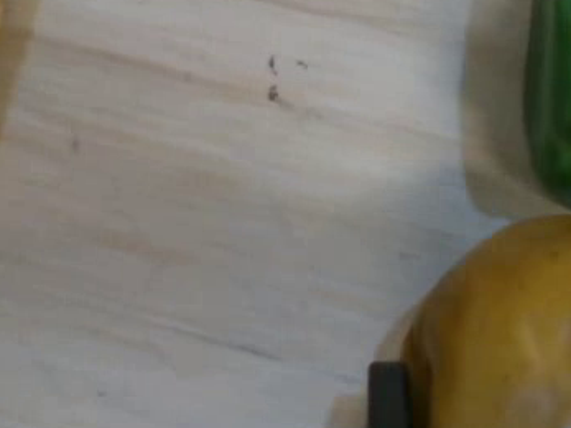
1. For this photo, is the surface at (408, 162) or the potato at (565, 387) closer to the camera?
The potato at (565, 387)
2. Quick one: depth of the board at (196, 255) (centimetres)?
~23.4 cm
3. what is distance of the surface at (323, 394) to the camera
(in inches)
~8.8 in
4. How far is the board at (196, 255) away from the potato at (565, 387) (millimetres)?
~106 mm
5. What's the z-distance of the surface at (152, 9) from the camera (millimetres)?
~255 mm
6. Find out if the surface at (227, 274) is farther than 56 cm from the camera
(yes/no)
No
